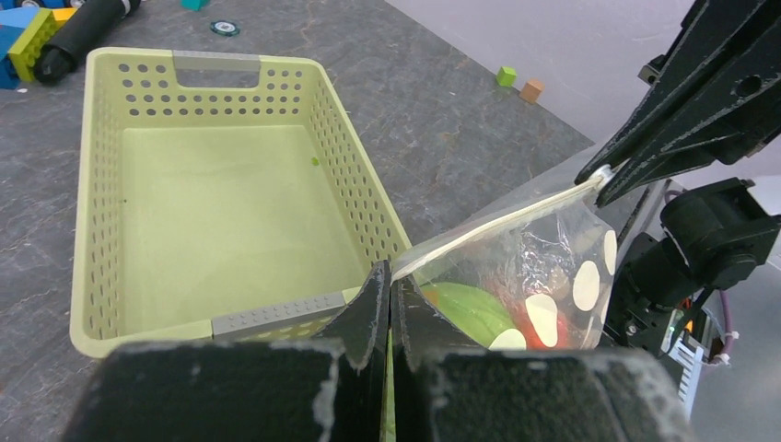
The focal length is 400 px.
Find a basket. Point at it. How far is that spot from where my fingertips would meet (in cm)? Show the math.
Where the fingertips would meet: pixel (391, 272), depth ≈ 14.9 cm
Basket: pixel (237, 220), depth ≈ 37.1 cm
Ahead = object depth − fingertip depth = 37.1 − 14.9 = 22.2 cm
Right of the fingertips ≈ -14.7 cm
Down from the fingertips ≈ -2.0 cm
Total distance = √(ahead² + right² + down²) = √(22.2² + (-14.7)² + (-2.0)²) = 26.7 cm
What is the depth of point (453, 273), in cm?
16.6
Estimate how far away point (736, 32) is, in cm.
17.5
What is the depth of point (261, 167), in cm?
42.2
